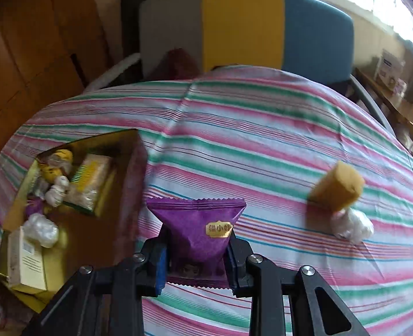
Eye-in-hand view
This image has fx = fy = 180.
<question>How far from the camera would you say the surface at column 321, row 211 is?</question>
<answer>8.3 in</answer>
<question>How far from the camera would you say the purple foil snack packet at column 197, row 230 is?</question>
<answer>3.6 in</answer>
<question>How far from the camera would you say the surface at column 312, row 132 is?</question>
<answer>12.0 in</answer>
